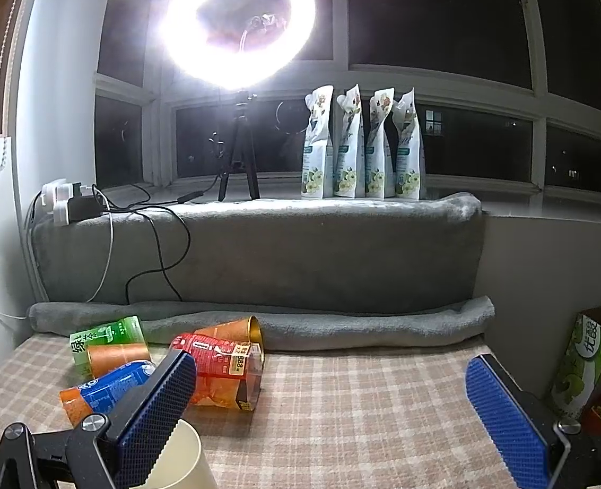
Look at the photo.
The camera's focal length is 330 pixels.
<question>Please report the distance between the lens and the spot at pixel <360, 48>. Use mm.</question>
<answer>~1085 millimetres</answer>
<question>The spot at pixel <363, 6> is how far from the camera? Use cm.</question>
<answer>~103.5 centimetres</answer>
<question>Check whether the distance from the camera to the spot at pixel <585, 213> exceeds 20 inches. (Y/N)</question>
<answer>Y</answer>
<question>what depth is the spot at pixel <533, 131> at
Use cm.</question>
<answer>~111.5 centimetres</answer>
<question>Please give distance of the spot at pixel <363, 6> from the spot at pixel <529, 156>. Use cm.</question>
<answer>~95.8 centimetres</answer>
